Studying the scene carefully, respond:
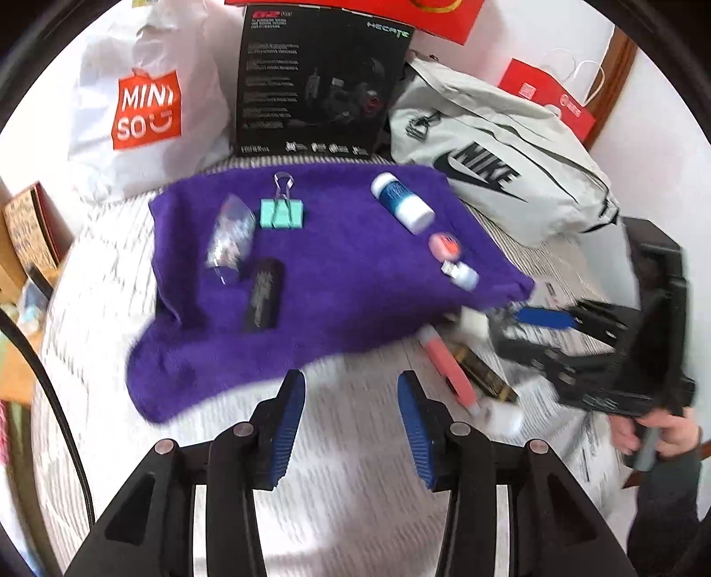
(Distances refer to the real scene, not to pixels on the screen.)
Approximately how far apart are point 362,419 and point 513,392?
0.464 ft

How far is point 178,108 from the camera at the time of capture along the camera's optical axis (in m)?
0.177

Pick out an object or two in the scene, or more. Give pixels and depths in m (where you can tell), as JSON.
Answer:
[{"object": "blue-and-white bottle", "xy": [401, 201], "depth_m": 0.280}, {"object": "small white jar", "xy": [464, 275], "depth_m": 0.252}, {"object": "clear plastic packet", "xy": [231, 235]}, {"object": "black tube", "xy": [262, 299], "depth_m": 0.201}, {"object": "dark box", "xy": [482, 370], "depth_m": 0.215}, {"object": "pink tube", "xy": [449, 370], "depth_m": 0.208}]

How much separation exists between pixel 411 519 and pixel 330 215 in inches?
11.49

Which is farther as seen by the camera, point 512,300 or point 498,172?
point 498,172

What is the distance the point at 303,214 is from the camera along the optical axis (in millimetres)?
276

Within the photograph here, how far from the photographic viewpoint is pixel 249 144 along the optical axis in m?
0.312

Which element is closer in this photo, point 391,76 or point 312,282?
point 312,282

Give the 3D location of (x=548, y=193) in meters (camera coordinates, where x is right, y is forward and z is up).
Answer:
(0.274, 0.281, 0.159)

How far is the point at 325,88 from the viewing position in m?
0.266

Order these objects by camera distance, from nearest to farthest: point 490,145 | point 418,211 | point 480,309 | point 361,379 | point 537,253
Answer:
point 361,379 < point 480,309 < point 418,211 < point 490,145 < point 537,253

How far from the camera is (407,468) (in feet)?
0.551

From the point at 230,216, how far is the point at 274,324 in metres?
0.103

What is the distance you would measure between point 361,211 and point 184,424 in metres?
0.274

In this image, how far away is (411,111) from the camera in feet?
1.060

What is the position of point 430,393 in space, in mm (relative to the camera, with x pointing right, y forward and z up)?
(64, 205, -69)

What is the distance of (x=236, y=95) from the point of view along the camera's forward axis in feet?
0.794

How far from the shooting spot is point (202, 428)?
15.5 centimetres
